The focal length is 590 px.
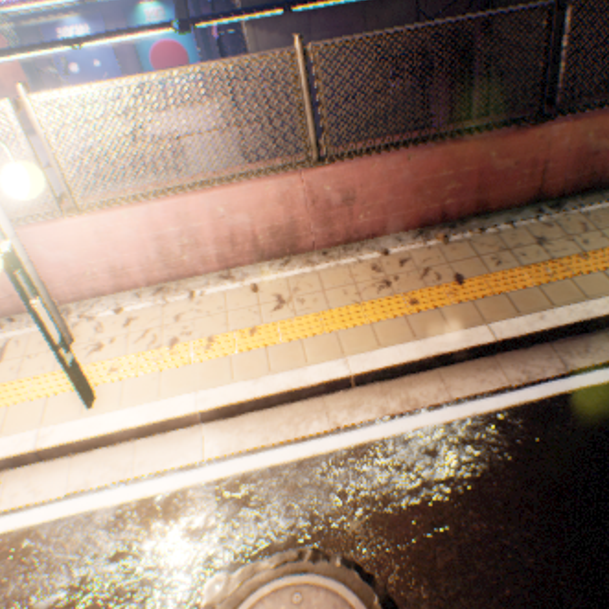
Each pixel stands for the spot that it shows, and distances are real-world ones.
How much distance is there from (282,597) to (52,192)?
4.17 m

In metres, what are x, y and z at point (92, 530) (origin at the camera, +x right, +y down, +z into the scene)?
(-1.62, 1.75, 4.71)

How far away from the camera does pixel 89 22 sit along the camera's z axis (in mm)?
25608

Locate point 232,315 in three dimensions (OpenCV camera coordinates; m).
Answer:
(-0.72, 0.11, 6.14)

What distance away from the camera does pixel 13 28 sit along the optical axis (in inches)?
947

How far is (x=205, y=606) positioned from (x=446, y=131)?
4827 millimetres

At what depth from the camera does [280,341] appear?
5.72m

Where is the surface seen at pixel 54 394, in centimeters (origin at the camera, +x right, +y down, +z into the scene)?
(-229, 83, 564)

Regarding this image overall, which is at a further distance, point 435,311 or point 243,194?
point 243,194

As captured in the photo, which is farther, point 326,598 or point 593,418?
point 593,418

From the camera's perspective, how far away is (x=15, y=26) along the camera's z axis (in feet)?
79.2

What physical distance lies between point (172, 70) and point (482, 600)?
485cm

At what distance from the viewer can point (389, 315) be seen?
5735mm

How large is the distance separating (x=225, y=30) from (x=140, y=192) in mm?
23566

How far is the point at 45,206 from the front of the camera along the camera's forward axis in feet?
21.0

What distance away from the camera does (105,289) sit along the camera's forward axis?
6.63 metres

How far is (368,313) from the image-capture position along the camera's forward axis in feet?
19.0

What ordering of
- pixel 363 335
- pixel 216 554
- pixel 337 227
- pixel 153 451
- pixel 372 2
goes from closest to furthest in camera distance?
1. pixel 216 554
2. pixel 153 451
3. pixel 363 335
4. pixel 337 227
5. pixel 372 2

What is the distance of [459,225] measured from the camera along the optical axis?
22.0ft

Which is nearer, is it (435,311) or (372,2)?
(435,311)

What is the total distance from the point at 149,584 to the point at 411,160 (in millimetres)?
4596

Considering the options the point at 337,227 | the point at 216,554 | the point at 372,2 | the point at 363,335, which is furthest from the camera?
the point at 372,2

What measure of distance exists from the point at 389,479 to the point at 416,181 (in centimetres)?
330
